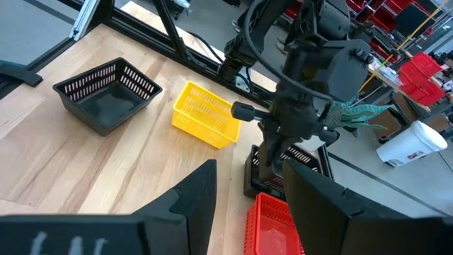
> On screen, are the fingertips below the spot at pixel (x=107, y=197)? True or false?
false
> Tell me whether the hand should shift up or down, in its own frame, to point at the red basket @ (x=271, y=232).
down
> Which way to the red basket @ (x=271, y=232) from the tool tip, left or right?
right
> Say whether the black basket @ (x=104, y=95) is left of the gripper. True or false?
true
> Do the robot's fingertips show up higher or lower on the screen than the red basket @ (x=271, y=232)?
higher
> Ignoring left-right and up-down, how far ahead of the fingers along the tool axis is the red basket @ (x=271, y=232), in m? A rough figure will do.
0.25 meters
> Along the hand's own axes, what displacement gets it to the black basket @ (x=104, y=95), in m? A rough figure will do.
left 0.26 meters, then down 0.04 meters, then forward 0.36 meters
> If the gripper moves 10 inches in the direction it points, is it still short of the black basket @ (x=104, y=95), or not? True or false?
true
